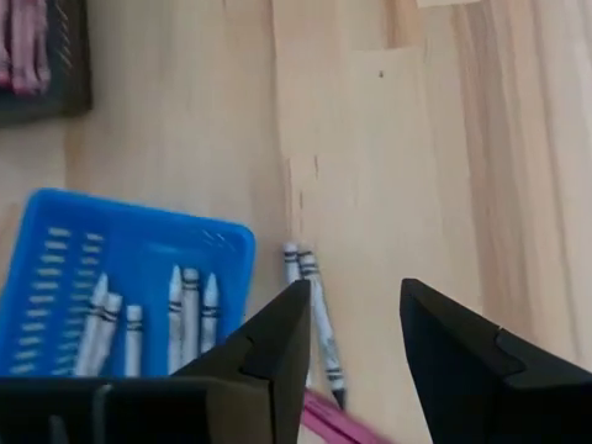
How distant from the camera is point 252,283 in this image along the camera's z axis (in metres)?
0.240

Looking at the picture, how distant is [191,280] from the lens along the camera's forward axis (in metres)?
0.237

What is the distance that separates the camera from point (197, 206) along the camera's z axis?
249mm

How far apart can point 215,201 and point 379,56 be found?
0.137m

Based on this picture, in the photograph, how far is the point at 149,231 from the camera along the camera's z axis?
0.231m

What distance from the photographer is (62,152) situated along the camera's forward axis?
0.863 feet

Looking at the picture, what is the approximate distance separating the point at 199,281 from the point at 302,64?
0.148 metres

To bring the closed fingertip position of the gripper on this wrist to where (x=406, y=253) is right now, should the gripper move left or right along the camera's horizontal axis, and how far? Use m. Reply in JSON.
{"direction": "right", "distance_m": 0.048}

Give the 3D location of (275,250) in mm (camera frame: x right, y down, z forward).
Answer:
(-12, 17, 241)

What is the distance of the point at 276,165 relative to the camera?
24.7 centimetres

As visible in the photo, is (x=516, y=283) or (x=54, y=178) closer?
(x=516, y=283)

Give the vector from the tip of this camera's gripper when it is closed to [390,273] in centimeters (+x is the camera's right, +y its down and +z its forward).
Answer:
(3.8, 1.1, 12.4)

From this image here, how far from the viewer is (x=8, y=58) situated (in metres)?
0.266

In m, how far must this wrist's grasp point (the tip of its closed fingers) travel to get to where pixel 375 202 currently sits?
0.137

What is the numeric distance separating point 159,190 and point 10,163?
0.101 meters

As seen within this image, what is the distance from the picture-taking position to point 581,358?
215 mm

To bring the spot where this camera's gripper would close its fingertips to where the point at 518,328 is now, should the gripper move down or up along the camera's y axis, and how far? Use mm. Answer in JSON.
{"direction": "down", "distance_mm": 42}

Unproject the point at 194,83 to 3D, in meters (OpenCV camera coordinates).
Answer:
(-0.064, -0.088, 0.259)

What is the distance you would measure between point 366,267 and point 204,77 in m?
0.157

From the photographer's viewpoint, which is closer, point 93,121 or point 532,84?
point 532,84

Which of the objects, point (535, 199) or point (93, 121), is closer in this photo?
point (535, 199)

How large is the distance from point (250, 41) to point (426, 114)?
121 mm

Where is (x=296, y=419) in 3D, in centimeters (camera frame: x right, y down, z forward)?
(0.0, 4.1, 8.2)

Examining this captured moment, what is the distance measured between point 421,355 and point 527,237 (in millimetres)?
176

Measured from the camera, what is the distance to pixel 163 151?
0.256 meters
